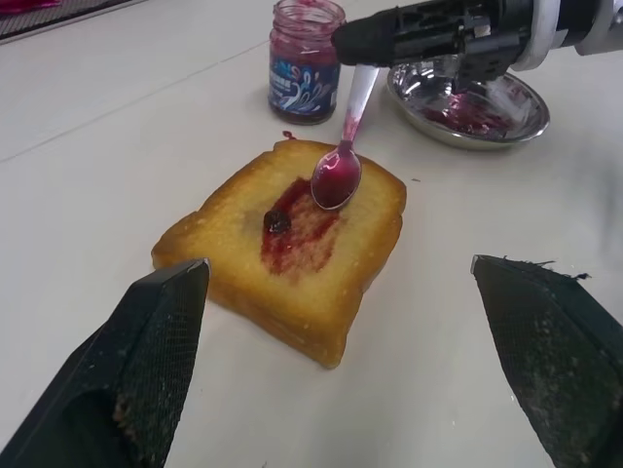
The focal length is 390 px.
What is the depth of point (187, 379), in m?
0.085
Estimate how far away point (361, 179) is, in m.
0.246
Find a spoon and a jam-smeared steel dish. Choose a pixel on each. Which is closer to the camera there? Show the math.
Spoon: at (342, 167), depth ≈ 21.3 cm
Jam-smeared steel dish: at (468, 103), depth ≈ 35.3 cm
Comparison: 21.3 < 35.3
Closer: spoon
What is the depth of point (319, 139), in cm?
30.5
